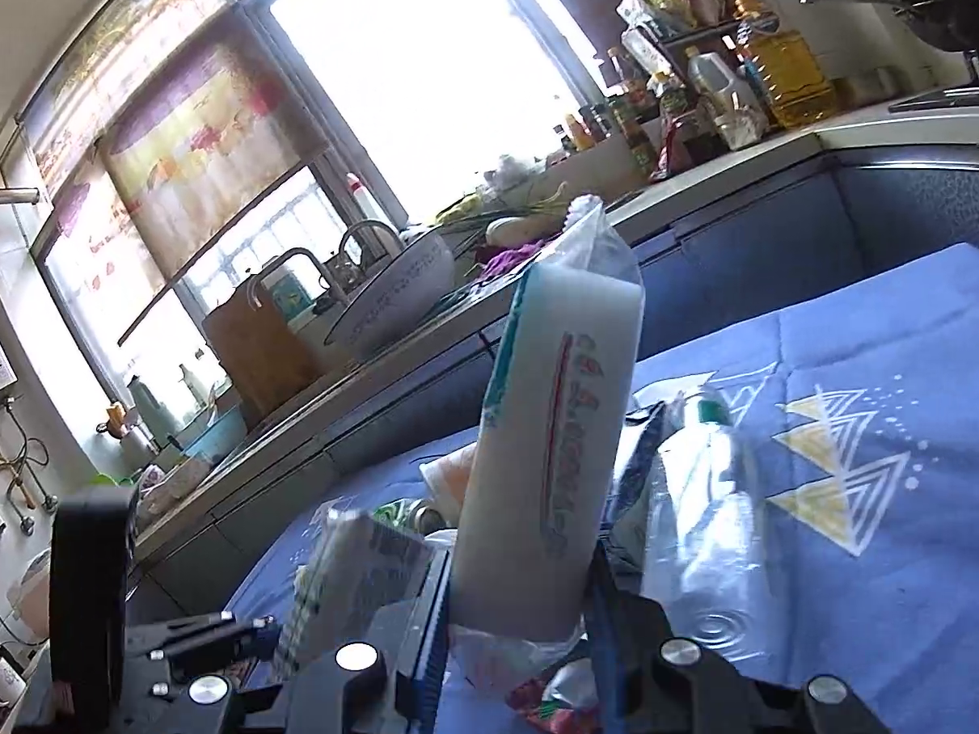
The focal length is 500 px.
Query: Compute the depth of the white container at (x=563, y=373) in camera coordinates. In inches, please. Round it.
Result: About 4 inches
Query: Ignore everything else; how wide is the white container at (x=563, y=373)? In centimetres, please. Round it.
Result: About 3 centimetres
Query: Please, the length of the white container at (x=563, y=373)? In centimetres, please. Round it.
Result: About 8 centimetres
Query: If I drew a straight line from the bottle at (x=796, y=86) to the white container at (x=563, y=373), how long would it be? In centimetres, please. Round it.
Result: About 121 centimetres
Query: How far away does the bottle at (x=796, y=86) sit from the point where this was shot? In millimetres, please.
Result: About 783 millimetres
